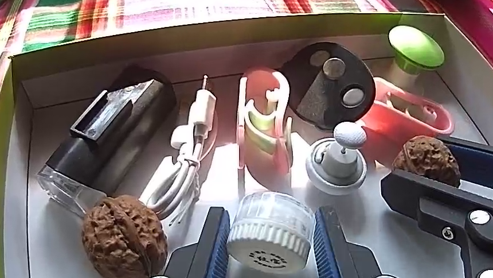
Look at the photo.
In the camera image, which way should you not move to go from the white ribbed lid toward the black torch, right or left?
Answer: Right
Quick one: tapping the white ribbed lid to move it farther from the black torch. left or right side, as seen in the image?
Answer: Left
